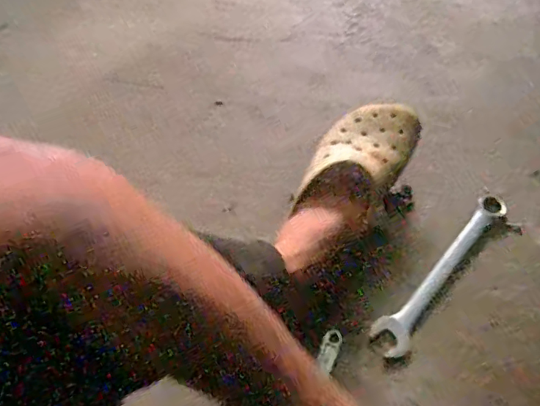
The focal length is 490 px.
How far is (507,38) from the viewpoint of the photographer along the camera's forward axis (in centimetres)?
75.9

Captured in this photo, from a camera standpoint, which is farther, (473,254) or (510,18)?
(510,18)

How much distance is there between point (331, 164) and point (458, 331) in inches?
9.09

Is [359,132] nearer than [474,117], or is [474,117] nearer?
[359,132]

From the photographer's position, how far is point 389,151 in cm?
56.9

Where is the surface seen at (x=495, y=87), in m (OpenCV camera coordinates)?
(0.347, -0.177, 0.753)

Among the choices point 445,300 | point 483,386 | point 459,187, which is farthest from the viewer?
point 459,187

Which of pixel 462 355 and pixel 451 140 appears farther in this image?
pixel 451 140

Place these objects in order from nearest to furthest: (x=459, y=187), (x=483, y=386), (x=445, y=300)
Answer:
(x=483, y=386) → (x=445, y=300) → (x=459, y=187)

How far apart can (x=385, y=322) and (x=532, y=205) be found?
0.290 meters

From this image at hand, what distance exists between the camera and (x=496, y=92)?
2.466 feet

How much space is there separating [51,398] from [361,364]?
0.350 meters

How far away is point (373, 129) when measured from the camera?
59.2 cm

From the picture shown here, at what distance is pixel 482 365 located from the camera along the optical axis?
512mm

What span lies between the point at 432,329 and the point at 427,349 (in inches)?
0.92

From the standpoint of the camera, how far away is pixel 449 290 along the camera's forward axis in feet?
1.867

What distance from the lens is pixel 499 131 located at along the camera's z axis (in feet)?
2.441

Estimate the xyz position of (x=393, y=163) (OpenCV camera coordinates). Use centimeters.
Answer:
(14.4, -4.6, 57.2)

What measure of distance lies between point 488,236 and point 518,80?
0.278 metres

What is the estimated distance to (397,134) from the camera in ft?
1.893

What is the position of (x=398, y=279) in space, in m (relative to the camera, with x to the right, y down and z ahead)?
(0.150, 0.089, 0.572)

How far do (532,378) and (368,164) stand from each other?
0.274 metres

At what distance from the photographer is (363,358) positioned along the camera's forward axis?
0.535 m
